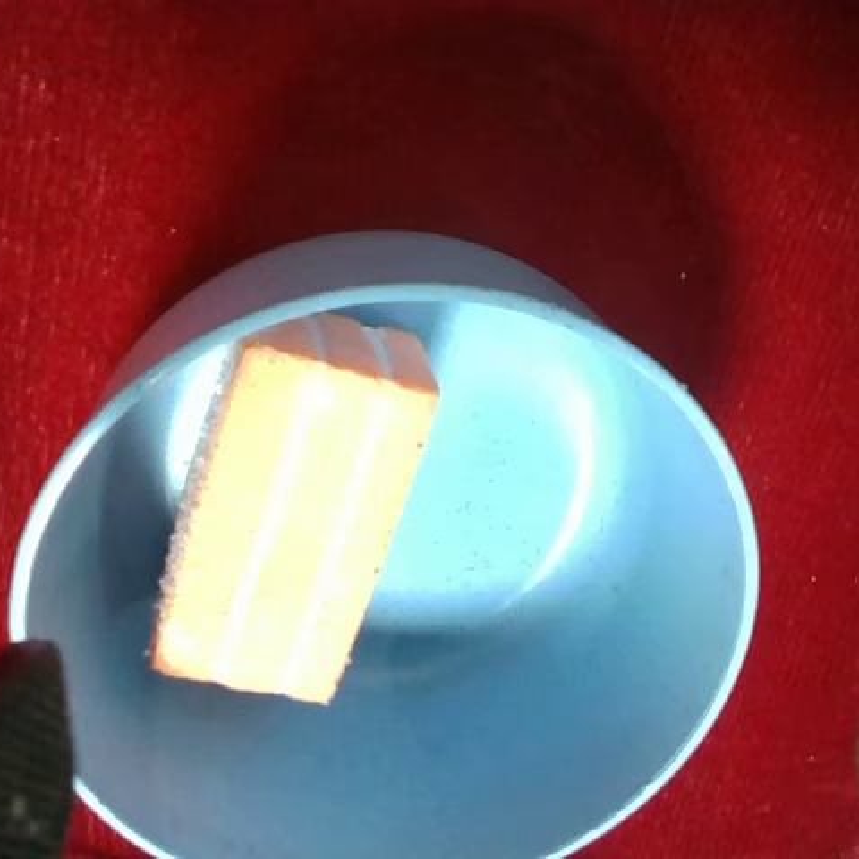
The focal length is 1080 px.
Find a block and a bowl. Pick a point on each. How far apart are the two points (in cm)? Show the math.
Block: pixel (297, 510), depth ≈ 18.2 cm
Bowl: pixel (700, 539), depth ≈ 18.6 cm
Difference in the image plane ≈ 6.9 cm
Depth difference = 18.6 − 18.2 = 0.4 cm
Straight-line distance = √(difference in the image plane² + depth difference²) = √(6.9² + 0.4²) = 6.9 cm
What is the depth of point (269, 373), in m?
0.172
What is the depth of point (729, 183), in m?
0.206
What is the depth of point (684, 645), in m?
0.192
